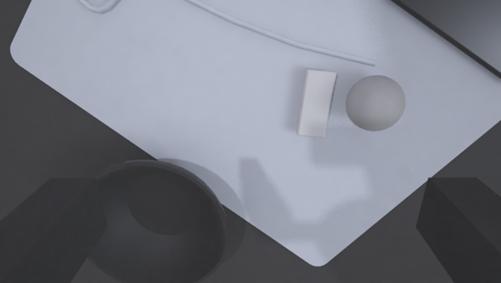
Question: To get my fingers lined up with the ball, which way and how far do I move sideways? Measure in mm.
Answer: Close to 76 mm right.

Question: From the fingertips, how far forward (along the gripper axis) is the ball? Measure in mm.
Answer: Approx. 125 mm.

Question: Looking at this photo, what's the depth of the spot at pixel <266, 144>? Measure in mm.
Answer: Somewhere near 262 mm.

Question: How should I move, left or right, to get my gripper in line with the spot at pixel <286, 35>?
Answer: Pretty sure it's right.

